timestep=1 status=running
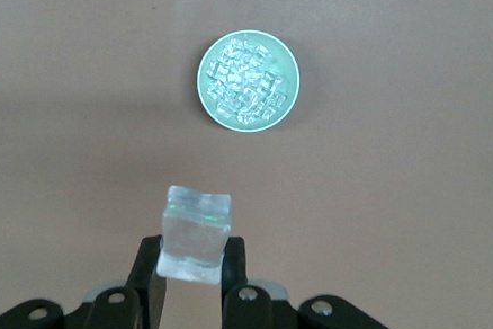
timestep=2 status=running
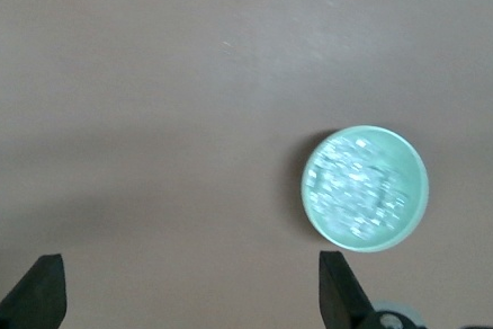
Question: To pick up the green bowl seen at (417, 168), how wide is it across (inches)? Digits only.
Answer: 5.3

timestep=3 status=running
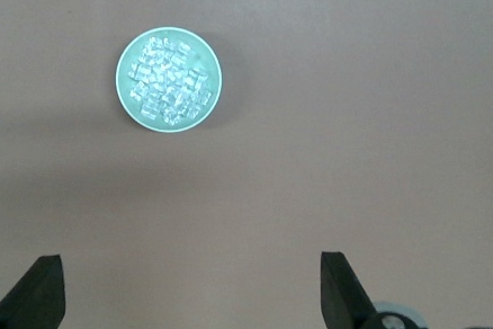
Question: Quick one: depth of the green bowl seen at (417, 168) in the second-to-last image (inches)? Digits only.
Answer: 18.5

